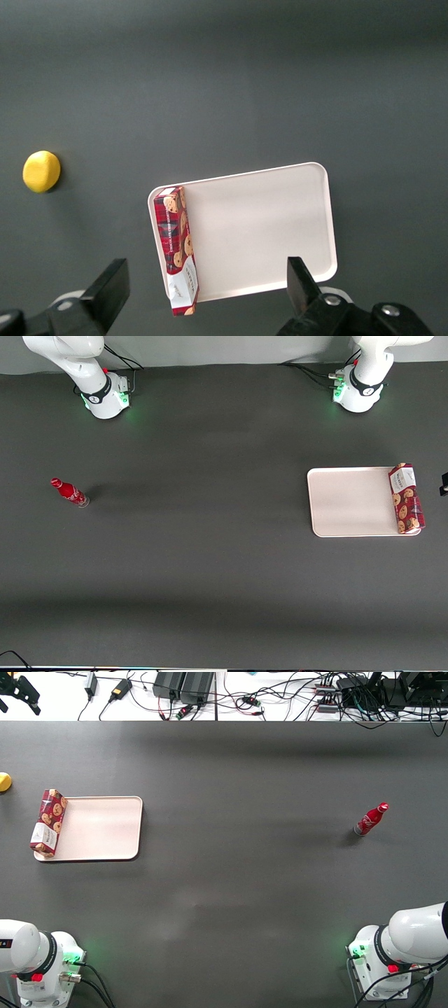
Which one's further back, the tray located at (259, 231) or the red cookie box located at (176, 245)?
Options: the red cookie box | the tray
Answer: the tray
What is the depth value of point (201, 14)?
Options: 0.506 meters | 0.967 meters
Answer: 0.506 meters
how far between the red cookie box located at (176, 245) and the tray located at (259, 231)
Options: 0.180 meters | 0.088 meters
Answer: 0.180 meters
Please report the distance between the lens and point (367, 110).
Options: 0.899 meters | 0.542 meters | 1.490 meters
Answer: 0.542 meters
What's the range from the camera to point (283, 142)?
Options: 0.247 meters | 1.189 meters | 0.543 meters
Answer: 0.543 meters
